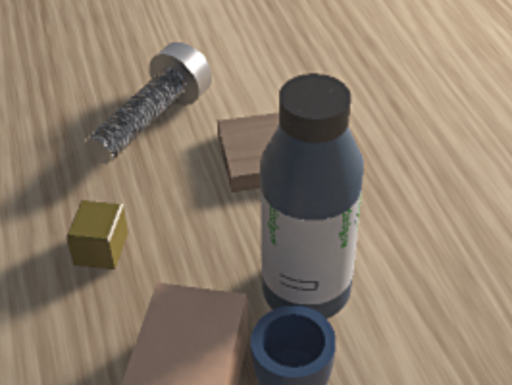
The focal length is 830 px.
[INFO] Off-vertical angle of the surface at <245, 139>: 90 degrees
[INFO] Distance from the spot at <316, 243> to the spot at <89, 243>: 12cm
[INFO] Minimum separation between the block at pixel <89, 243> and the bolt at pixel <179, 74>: 4cm
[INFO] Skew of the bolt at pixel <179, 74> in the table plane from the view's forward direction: 31 degrees
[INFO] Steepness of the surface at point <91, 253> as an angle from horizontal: 90 degrees
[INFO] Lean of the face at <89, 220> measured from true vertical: 90 degrees
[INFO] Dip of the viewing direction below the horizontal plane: 45 degrees
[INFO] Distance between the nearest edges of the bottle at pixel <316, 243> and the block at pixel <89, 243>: 8cm
